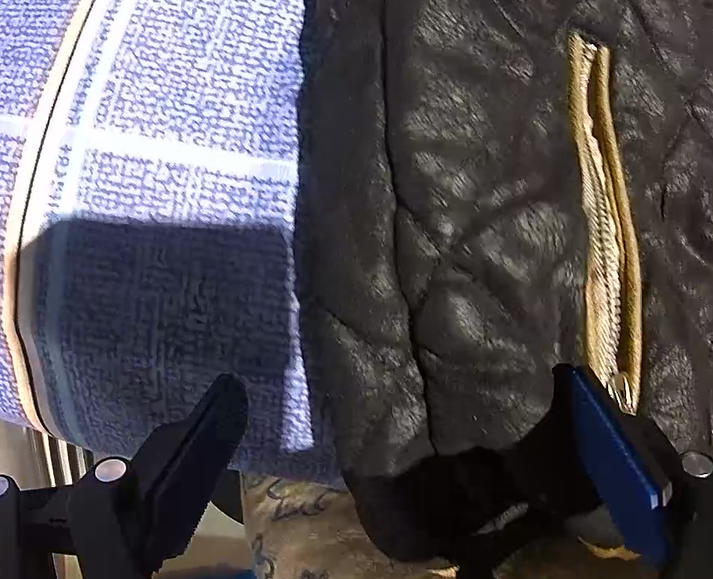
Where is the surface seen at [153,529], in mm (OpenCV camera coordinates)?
(-35, 41, 65)

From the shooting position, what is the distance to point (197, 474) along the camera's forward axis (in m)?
0.084

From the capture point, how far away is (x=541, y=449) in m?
0.096

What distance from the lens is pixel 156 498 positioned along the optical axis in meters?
0.069

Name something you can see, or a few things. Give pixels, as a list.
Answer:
- blue checked bed cover [57, 105]
- black quilted jacket [529, 105]

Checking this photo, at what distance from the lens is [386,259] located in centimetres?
9.8

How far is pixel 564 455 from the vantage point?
0.095m

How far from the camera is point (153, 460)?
7.6 centimetres

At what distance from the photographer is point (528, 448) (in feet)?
0.316

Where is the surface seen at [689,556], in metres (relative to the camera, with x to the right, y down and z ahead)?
(0.044, 0.039, 0.043)

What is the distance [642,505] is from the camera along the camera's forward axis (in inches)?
2.42

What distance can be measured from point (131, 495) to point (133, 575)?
0.022 m
